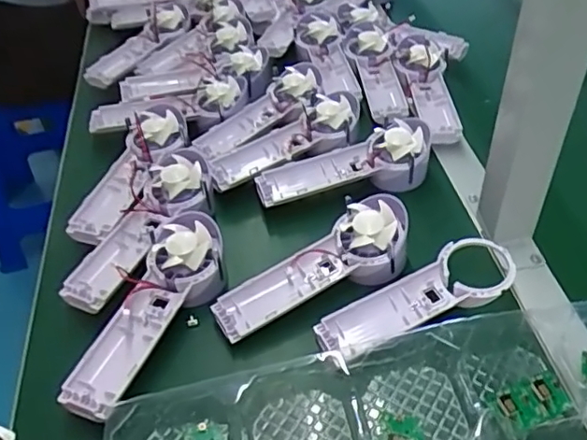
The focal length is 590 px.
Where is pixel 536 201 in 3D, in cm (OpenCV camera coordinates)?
(20.9, -1.6, 49.9)

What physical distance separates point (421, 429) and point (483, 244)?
0.176 metres

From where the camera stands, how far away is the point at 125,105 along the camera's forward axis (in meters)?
0.648

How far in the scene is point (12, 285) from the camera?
141.5 centimetres

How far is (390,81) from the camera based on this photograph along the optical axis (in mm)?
689

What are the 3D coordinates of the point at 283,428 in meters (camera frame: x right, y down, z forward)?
(-0.006, 0.143, 0.407)

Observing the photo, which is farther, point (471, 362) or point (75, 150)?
point (75, 150)

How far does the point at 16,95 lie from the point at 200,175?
0.774 meters

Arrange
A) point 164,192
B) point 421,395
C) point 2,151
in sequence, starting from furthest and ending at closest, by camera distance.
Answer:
1. point 2,151
2. point 164,192
3. point 421,395

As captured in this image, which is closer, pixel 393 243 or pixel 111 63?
pixel 393 243

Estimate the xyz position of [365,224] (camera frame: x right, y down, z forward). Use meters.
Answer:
(0.060, 0.004, 0.485)

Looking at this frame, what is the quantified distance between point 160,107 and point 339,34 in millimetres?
261

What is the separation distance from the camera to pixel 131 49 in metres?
0.733

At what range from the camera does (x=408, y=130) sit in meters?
0.575

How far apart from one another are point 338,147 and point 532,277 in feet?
0.740

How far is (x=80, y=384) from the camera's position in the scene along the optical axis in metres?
0.424

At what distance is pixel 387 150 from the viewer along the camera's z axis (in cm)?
55.9

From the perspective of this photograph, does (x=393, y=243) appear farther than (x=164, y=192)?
No

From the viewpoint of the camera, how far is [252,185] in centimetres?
57.7

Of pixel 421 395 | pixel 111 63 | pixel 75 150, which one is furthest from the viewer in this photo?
pixel 111 63

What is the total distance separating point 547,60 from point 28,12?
94.1 cm

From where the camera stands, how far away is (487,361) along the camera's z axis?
1.398 feet

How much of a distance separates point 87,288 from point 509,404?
33.0cm
